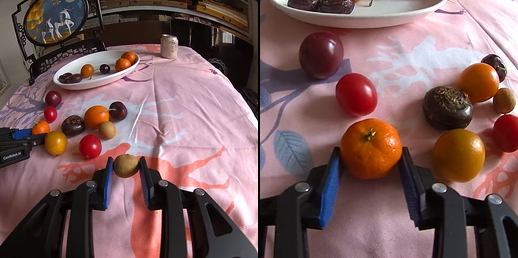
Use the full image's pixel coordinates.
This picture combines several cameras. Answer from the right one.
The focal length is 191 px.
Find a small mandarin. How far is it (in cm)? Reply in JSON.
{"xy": [371, 148], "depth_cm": 10.3}
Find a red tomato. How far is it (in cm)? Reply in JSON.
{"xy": [356, 94], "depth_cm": 13.1}
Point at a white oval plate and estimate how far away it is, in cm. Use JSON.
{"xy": [357, 18], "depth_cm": 16.2}
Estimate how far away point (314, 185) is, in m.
0.08
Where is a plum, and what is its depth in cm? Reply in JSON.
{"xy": [321, 54], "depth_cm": 14.4}
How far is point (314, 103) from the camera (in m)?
0.15
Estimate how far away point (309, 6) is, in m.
0.19
